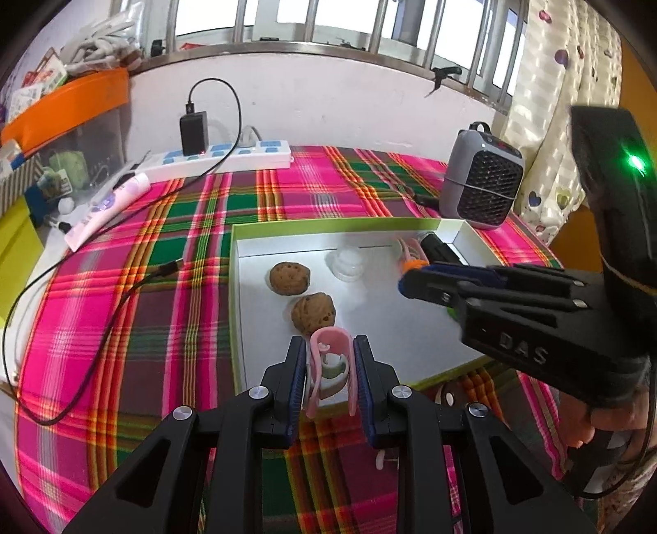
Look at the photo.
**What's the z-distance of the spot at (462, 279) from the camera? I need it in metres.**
Approximately 0.12 m.

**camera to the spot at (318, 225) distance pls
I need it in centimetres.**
Approximately 21 cm.

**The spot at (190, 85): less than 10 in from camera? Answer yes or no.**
No.

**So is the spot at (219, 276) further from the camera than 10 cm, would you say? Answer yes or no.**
Yes.

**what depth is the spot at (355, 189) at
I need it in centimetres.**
Approximately 33 cm.

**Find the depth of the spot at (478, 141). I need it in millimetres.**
Approximately 227 mm.

